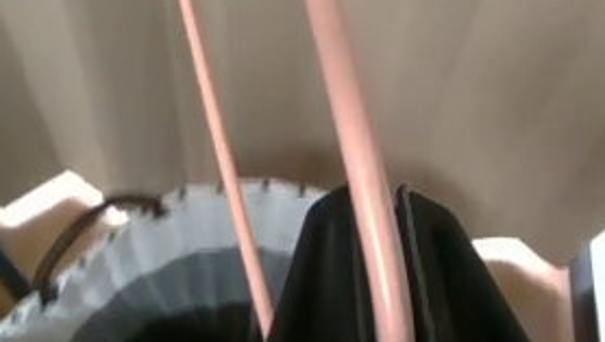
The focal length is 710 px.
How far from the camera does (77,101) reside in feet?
3.091

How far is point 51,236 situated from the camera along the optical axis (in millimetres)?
1091

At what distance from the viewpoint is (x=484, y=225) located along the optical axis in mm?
1149

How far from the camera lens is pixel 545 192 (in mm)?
1042

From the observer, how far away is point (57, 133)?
3.351 ft

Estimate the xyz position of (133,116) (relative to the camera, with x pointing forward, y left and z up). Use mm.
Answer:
(978, 225, 71)

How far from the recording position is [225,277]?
0.845 meters

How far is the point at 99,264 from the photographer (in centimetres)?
69.5

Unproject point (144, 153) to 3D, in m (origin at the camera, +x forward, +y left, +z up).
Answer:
(1.040, 0.225, 0.023)

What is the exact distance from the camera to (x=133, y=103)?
953 mm

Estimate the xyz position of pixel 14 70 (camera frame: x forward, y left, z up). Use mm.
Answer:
(881, 345, 119)

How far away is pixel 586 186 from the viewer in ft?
3.280
